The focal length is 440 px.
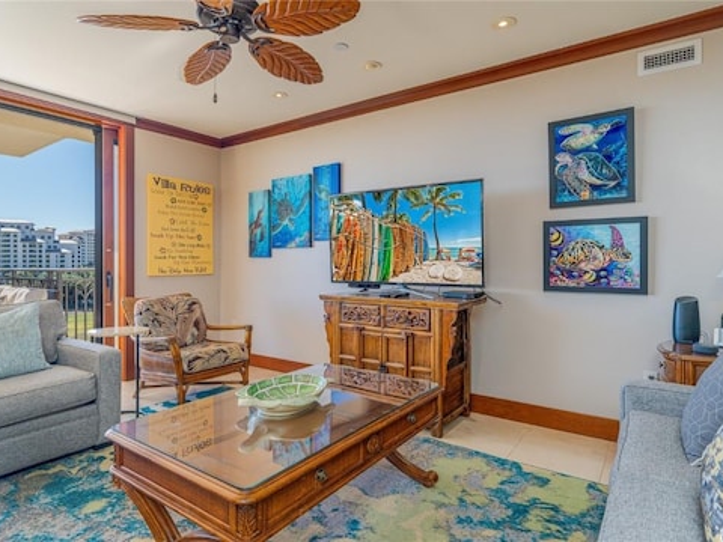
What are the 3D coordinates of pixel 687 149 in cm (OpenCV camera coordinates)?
(189, -71, 266)

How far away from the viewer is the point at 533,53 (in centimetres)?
298

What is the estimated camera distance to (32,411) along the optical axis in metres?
2.28

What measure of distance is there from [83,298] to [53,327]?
5.58 ft

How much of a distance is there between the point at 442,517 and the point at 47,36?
3457 millimetres

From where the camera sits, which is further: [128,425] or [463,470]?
[463,470]

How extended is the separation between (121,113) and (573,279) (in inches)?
159

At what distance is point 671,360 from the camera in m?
2.31

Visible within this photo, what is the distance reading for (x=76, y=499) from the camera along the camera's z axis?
6.81ft

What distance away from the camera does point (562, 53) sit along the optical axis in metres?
2.96

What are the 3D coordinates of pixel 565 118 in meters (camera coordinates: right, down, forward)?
(1.35, -1.02, 3.00)

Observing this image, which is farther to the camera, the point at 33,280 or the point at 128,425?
the point at 33,280

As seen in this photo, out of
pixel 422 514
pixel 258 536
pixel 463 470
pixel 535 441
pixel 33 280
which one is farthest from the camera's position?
pixel 33 280

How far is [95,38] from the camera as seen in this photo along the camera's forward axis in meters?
2.64

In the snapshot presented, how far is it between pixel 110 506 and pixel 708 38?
4.02 meters

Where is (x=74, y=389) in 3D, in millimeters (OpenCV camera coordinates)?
(-1661, 683, 2475)

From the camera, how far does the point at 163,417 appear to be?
6.00ft

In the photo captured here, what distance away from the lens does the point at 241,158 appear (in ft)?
15.8

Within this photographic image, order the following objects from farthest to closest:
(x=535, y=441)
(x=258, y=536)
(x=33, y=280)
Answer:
1. (x=33, y=280)
2. (x=535, y=441)
3. (x=258, y=536)

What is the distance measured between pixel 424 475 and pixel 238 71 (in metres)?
2.90

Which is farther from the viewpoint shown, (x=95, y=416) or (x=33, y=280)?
(x=33, y=280)

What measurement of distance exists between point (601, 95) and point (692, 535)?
2593 mm

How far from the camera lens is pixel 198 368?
3.31 meters
